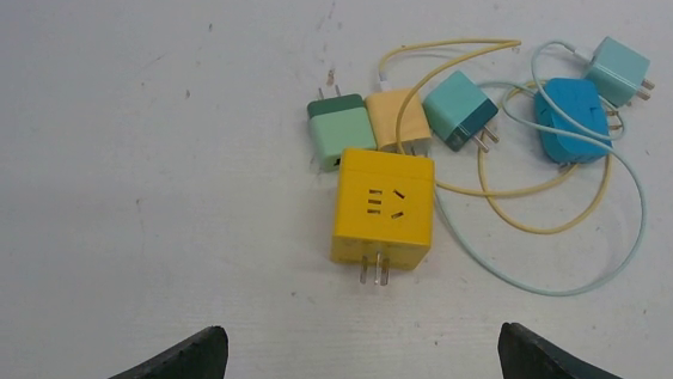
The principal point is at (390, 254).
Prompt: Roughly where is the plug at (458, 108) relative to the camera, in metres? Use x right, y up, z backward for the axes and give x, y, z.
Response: (0.050, 0.107, -0.339)

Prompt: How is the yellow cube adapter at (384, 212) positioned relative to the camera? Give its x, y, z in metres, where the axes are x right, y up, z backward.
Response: (-0.004, 0.025, -0.275)

